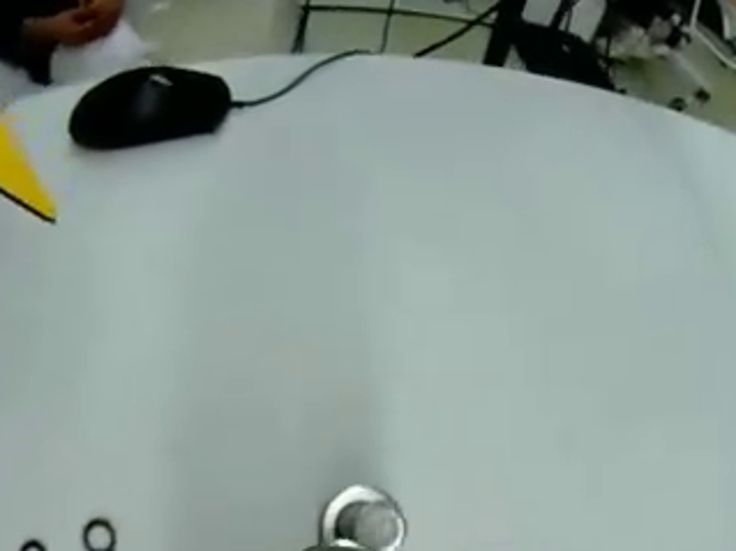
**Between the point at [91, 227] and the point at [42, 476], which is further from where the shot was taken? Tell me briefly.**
It would be the point at [91, 227].

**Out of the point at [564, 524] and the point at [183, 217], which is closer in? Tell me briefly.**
The point at [564, 524] is closer to the camera.

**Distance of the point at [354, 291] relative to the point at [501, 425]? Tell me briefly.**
About 0.100 m.

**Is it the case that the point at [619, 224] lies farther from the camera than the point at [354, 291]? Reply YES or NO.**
YES

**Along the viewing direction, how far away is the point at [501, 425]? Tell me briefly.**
About 0.225 m from the camera.

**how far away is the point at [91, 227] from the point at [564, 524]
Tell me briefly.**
roughly 0.307 m

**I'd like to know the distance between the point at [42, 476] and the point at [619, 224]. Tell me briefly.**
That's roughly 0.374 m.

